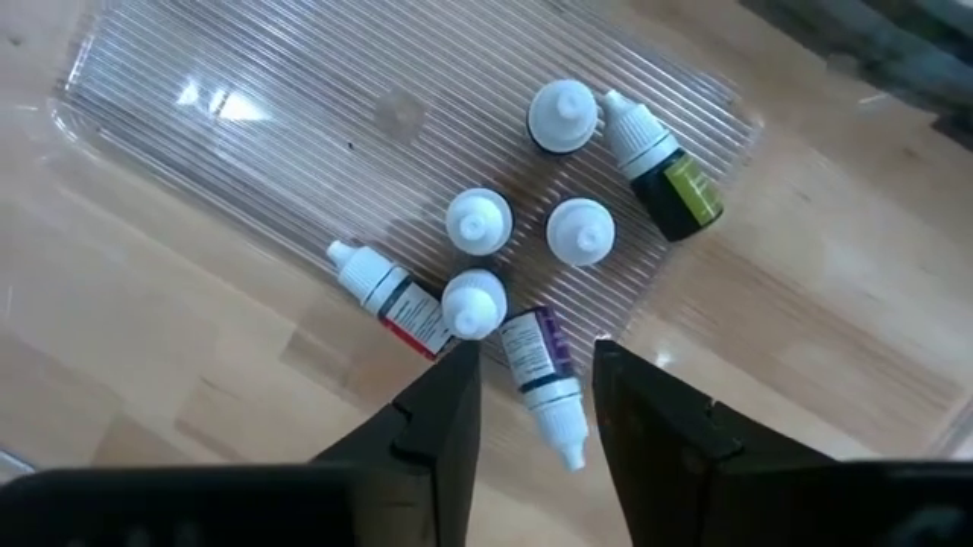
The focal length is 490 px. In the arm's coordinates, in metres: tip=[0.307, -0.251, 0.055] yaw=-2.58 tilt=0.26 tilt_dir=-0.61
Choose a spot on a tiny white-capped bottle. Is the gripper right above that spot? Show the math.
Tiny white-capped bottle: pixel (475, 295)
Spot straight below the gripper: (538, 321)
Gap right in the image: about -0.018 m
Gap up in the image: about 0.009 m
Image right, in the arm's axes = (cos(yaw), sin(yaw)) = (cos(-2.58), sin(-2.58)) = (-0.846, -0.533)
Image up, in the arm's axes = (-sin(yaw), cos(yaw)) = (0.533, -0.846)
Move = gap right * image right + gap up * image up = -0.018 * (-0.846, -0.533) + 0.009 * (0.533, -0.846) = (0.020, 0.002) m
Target = tip + move = (0.307, -0.251) + (0.020, 0.002) = (0.327, -0.249) m
Length of the move = sqrt(0.020^2 + 0.002^2) = 0.02010 m
Lined up (within 0.02 m)? 0.02010 >= 0.02, so no
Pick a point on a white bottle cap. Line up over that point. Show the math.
White bottle cap: pixel (563, 114)
Spot straight below the gripper: (538, 321)
Gap right in the image: about 0.006 m
Gap up in the image: about 0.056 m
Image right, in the arm's axes = (cos(yaw), sin(yaw)) = (cos(-2.58), sin(-2.58)) = (-0.846, -0.533)
Image up, in the arm's axes = (-sin(yaw), cos(yaw)) = (0.533, -0.846)
Move = gap right * image right + gap up * image up = 0.006 * (-0.846, -0.533) + 0.056 * (0.533, -0.846) = (0.025, -0.051) m
Target = tip + move = (0.307, -0.251) + (0.025, -0.051) = (0.332, -0.302) m
Length of the move = sqrt(0.025^2 + (-0.051)^2) = 0.057 m
Lined up before moving (within 0.02 m)? 0.057 >= 0.02, so no
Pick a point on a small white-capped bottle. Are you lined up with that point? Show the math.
Small white-capped bottle: pixel (397, 301)
Spot straight below the gripper: (538, 321)
Gap right in the image: about -0.043 m
Gap up in the image: about 0.006 m
Image right, in the arm's axes = (cos(yaw), sin(yaw)) = (cos(-2.58), sin(-2.58)) = (-0.846, -0.533)
Image up, in the arm's axes = (-sin(yaw), cos(yaw)) = (0.533, -0.846)
Move = gap right * image right + gap up * image up = -0.043 * (-0.846, -0.533) + 0.006 * (0.533, -0.846) = (0.040, 0.018) m
Target = tip + move = (0.307, -0.251) + (0.040, 0.018) = (0.347, -0.233) m
Length of the move = sqrt(0.040^2 + 0.018^2) = 0.044 m
Lined up (within 0.02 m)? 0.044 >= 0.02, so no
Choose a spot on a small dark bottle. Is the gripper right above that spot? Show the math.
Small dark bottle: pixel (674, 189)
Spot straight below the gripper: (538, 321)
Gap right in the image: about 0.038 m
Gap up in the image: about 0.038 m
Image right, in the arm's axes = (cos(yaw), sin(yaw)) = (cos(-2.58), sin(-2.58)) = (-0.846, -0.533)
Image up, in the arm's axes = (-sin(yaw), cos(yaw)) = (0.533, -0.846)
Move = gap right * image right + gap up * image up = 0.038 * (-0.846, -0.533) + 0.038 * (0.533, -0.846) = (-0.012, -0.052) m
Target = tip + move = (0.307, -0.251) + (-0.012, -0.052) = (0.295, -0.303) m
Length of the move = sqrt((-0.012)^2 + (-0.052)^2) = 0.053 m
Lined up (within 0.02 m)? 0.053 >= 0.02, so no
